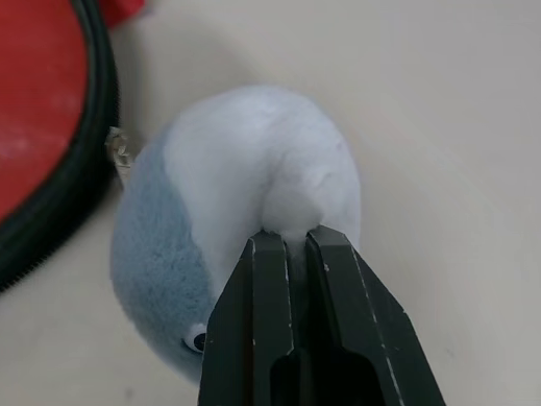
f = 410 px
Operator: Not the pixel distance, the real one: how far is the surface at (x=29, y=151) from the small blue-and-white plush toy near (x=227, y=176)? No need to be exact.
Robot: It comes to 9 cm.
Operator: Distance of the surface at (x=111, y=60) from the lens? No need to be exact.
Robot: It's roughly 16 cm from the lens.
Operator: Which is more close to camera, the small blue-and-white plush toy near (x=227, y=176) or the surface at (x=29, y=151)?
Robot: That would be the small blue-and-white plush toy near (x=227, y=176).
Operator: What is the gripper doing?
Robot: It seems to be grasping, or about to grasp, a soft plush toy.
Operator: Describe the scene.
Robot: A dark two-fingered gripper reaches in from the bottom edge to a round blue and white plush toy with a visible eye. The toy rests on an off-white surface. At the left is part of a red item with a thick black zippered edge, and another bit of red shows at the top.
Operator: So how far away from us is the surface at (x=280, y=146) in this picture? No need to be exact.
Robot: That's 10 cm.
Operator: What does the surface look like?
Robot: It is a plain, smooth, off-white surface.
